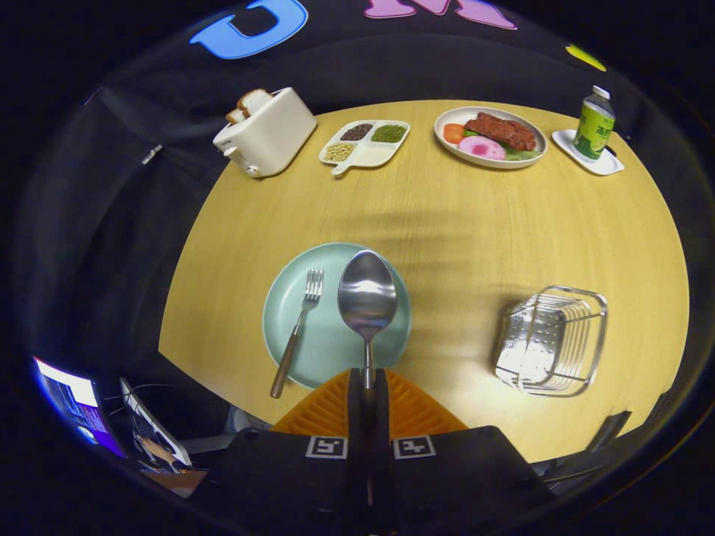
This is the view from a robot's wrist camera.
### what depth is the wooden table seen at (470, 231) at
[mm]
292 mm.

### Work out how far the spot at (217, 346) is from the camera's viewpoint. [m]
0.358 m.

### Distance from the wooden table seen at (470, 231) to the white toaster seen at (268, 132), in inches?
16.7 in.

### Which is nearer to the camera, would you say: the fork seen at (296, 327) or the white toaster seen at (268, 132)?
The fork.

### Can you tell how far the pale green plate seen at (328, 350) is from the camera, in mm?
288 mm.

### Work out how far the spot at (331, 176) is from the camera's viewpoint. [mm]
425 mm.

